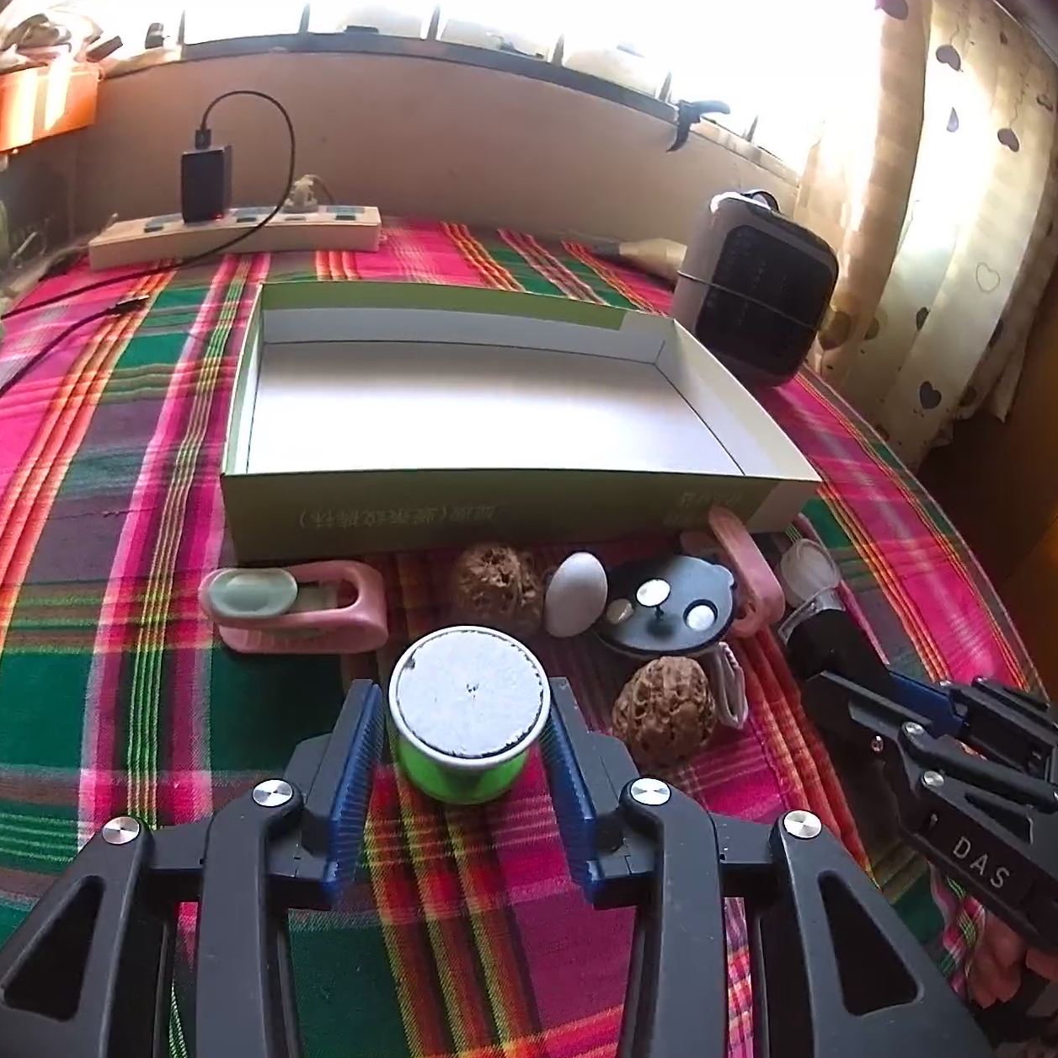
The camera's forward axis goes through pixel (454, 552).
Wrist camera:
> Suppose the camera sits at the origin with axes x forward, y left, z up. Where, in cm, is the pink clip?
12.4, 3.9, -1.2
